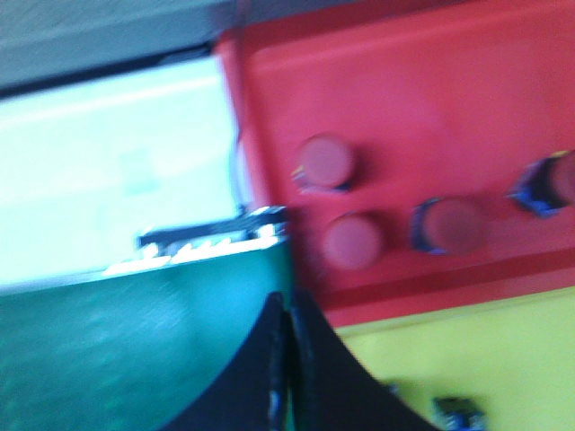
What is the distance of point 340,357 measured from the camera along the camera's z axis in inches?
3.16

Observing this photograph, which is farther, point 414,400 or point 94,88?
point 94,88

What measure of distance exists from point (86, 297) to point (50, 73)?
0.198 m

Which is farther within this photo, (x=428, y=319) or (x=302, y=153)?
(x=428, y=319)

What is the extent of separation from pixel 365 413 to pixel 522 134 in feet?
1.160

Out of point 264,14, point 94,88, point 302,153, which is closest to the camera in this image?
point 302,153

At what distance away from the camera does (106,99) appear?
39.3 cm

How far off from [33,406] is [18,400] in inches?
0.47

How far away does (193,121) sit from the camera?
38.4cm

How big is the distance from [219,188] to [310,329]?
0.295 metres

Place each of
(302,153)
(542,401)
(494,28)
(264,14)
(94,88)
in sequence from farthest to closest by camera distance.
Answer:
(94,88) → (494,28) → (542,401) → (264,14) → (302,153)

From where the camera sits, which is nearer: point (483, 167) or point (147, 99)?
point (483, 167)

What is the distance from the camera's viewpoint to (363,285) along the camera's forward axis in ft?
1.175

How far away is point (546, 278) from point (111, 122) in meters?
0.368

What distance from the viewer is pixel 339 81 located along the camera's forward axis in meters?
0.374

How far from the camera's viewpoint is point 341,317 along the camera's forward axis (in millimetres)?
330

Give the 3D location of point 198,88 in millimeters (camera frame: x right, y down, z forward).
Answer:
(-75, -102, 387)

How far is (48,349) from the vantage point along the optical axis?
0.999 ft

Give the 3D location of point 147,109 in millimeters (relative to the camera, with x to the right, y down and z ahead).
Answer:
(-120, -83, 389)

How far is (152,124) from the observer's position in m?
0.387

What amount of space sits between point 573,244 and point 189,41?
34.2 centimetres

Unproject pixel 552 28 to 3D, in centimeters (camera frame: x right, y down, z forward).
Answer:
(21.7, -14.4, 36.2)

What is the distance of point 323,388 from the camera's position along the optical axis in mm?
71
